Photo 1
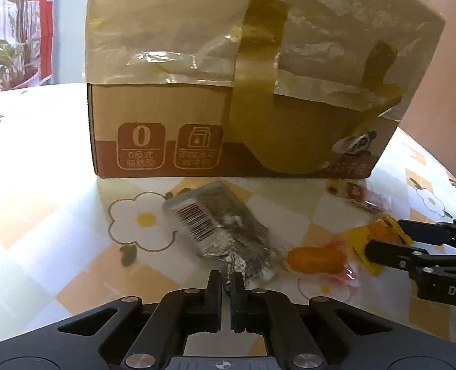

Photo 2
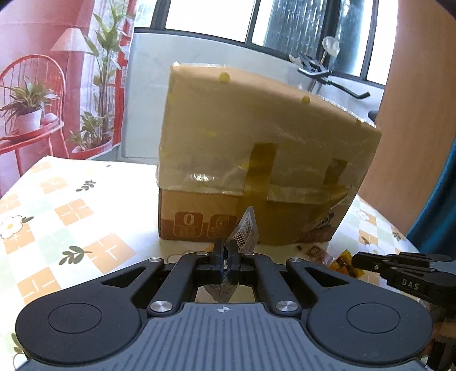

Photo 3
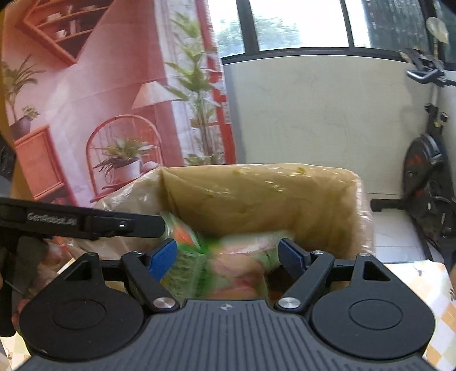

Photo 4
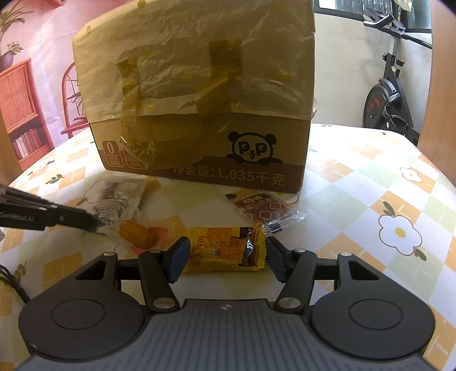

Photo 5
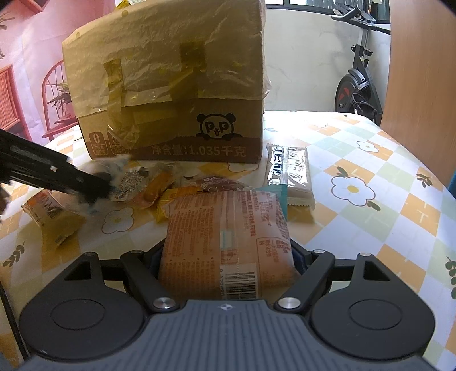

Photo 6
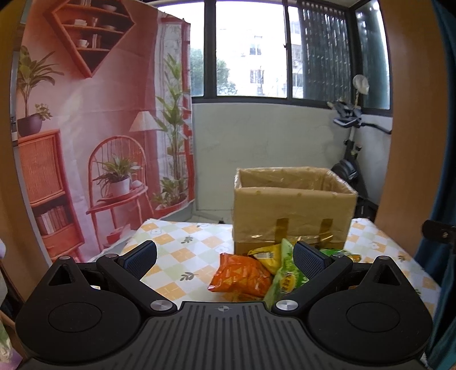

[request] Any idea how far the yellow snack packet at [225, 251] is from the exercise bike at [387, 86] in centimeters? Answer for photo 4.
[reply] Approximately 131.6 cm.
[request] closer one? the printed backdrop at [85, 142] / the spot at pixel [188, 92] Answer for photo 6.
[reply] The printed backdrop at [85, 142].
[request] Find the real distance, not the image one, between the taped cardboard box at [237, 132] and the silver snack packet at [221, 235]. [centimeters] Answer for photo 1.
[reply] Approximately 7.3 cm.
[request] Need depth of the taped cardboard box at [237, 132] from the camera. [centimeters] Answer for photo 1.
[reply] Approximately 20.0 cm.
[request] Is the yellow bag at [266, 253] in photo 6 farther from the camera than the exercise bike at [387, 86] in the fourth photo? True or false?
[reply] False.
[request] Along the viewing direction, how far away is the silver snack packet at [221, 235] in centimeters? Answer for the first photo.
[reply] Approximately 19.0 cm.
